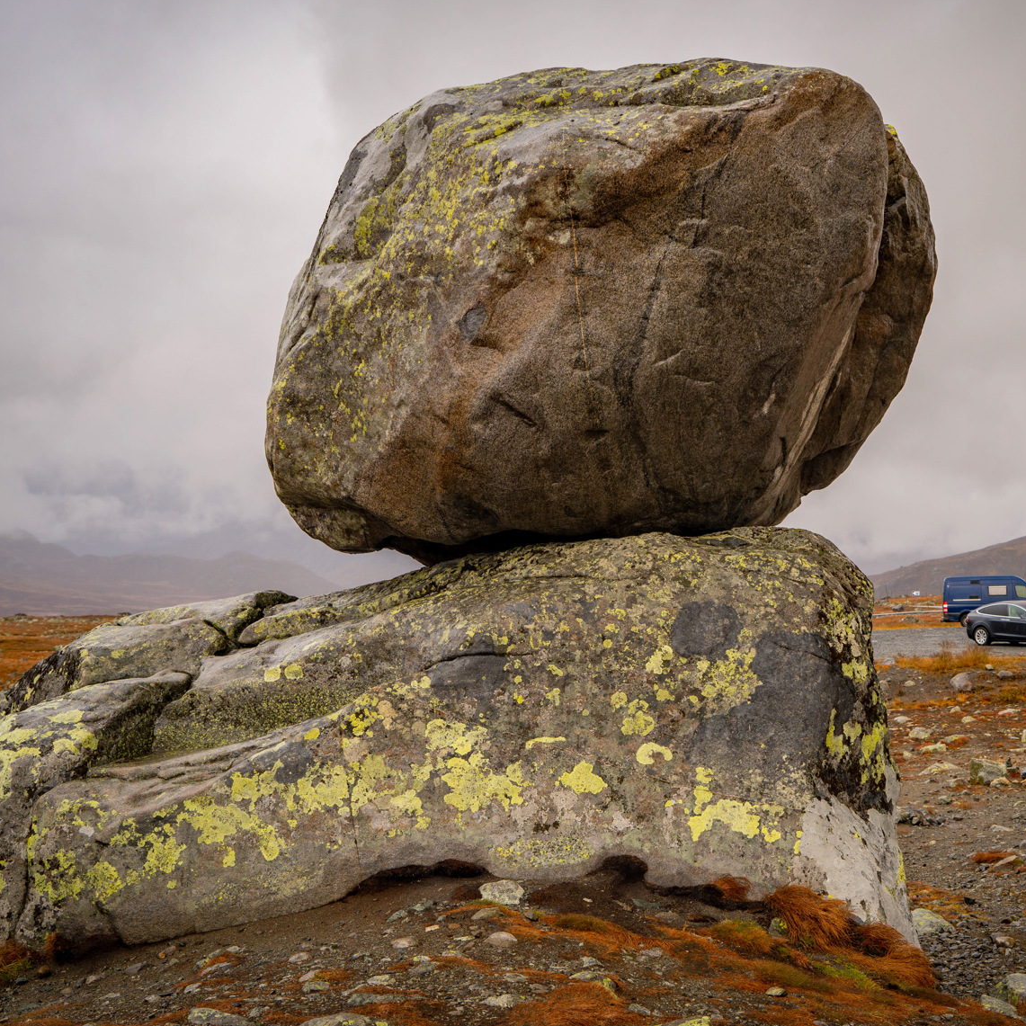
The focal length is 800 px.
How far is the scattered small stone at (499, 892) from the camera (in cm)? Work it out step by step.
Opposite edges: (478, 889), (525, 893)
Real size ≈ 38.6 cm
Apparent size = √((525 - 478)² + (893 - 889)²) = 47 px
Depth = focal length × real size / apparent size = 800 × 38.6 / 47 = 657.0 cm
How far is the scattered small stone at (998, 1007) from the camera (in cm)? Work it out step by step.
Opposite edges: (979, 1003), (1021, 1016)
Real size ≈ 32.7 cm
Apparent size = √((1021 - 979)² + (1016 - 1003)²) = 44 px
Depth = focal length × real size / apparent size = 800 × 32.7 / 44 = 594.5 cm
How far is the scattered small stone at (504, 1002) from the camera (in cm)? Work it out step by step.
Opposite edges: (482, 1003), (520, 996)
Real size ≈ 22.1 cm
Apparent size = √((520 - 482)² + (1003 - 996)²) = 39 px
Depth = focal length × real size / apparent size = 800 × 22.1 / 39 = 453.3 cm
